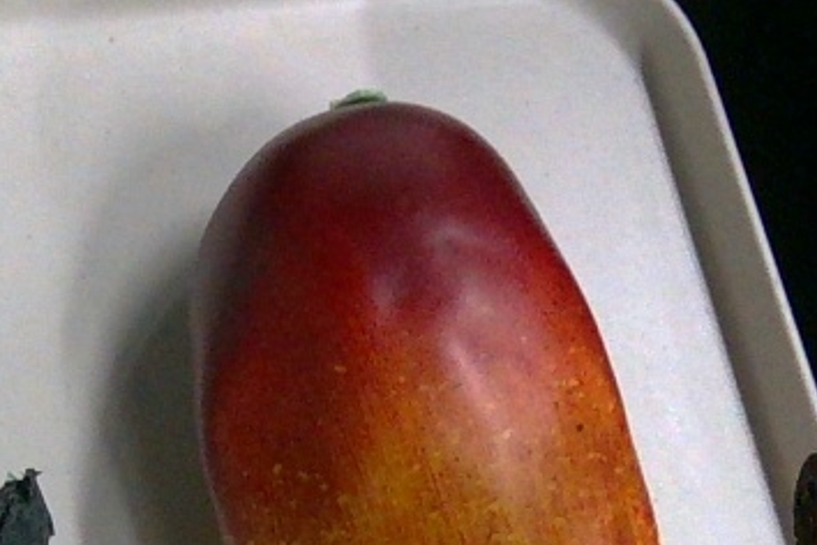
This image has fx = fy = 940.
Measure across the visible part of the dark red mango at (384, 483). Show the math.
Real span ≈ 5.4 cm
Edge pixels: (220, 526), (627, 421)
Apparent span = √((627 − 220)² + (526 − 421)²) = 420 px
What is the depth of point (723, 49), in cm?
20.1
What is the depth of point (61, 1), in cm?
18.1
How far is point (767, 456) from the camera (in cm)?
17.0
